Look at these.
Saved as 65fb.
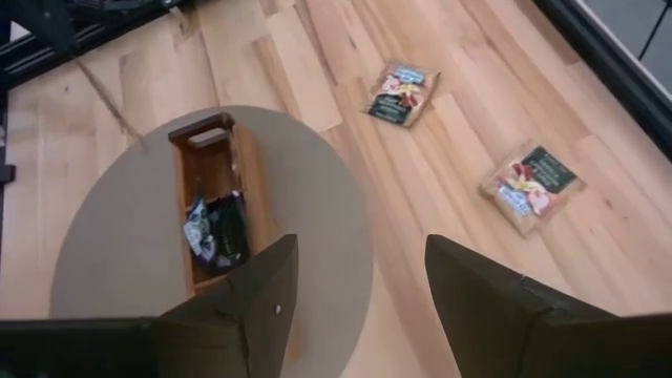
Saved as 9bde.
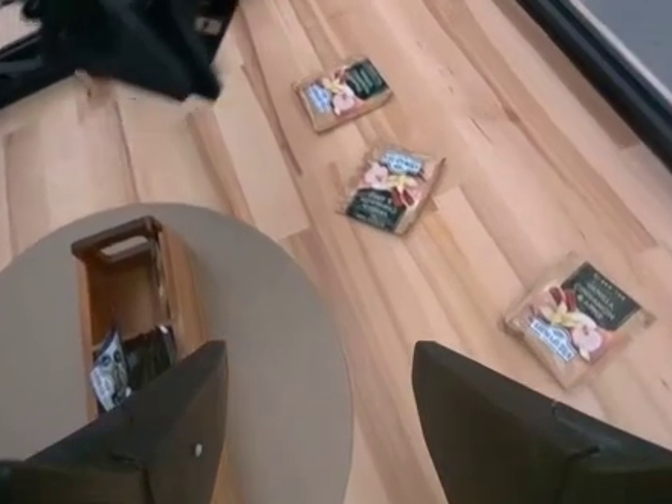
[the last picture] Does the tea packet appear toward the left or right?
right
